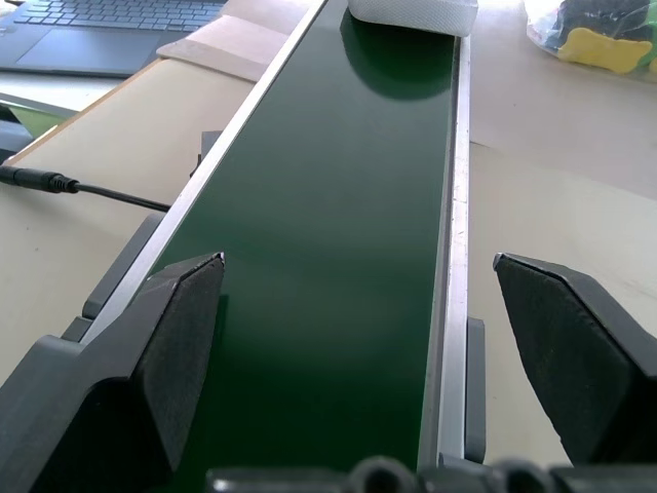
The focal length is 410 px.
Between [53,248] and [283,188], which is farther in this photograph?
[53,248]

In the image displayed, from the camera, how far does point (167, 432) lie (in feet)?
0.219

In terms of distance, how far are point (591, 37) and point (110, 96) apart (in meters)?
0.388

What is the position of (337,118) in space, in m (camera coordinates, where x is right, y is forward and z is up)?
(0.004, 0.160, 0.051)

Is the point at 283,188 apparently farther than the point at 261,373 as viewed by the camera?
Yes

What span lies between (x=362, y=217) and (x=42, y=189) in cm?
16.9

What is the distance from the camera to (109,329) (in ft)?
0.218

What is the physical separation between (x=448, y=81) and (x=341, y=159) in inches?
3.13

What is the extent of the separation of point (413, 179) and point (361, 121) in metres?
0.037

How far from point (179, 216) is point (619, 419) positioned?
0.380 feet

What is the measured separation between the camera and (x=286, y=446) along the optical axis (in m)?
0.084

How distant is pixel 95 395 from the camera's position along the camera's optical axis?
0.184 ft

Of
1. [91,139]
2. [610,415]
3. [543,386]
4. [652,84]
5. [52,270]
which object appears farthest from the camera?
[652,84]

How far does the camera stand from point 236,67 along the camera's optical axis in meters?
0.300

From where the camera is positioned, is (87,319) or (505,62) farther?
(505,62)

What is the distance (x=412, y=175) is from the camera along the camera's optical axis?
14.1 cm

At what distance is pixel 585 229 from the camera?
0.224 m

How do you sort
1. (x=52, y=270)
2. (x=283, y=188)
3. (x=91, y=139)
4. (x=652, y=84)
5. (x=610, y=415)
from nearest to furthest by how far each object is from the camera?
(x=610, y=415)
(x=283, y=188)
(x=52, y=270)
(x=91, y=139)
(x=652, y=84)

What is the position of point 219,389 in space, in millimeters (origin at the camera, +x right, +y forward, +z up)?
(-24, 90, -32)

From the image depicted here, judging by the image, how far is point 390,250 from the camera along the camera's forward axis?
11.9 cm

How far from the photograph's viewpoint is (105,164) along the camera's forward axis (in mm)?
227

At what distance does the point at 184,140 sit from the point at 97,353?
0.684 feet

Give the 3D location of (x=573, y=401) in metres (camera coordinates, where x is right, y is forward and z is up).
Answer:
(0.044, 0.072, -0.028)
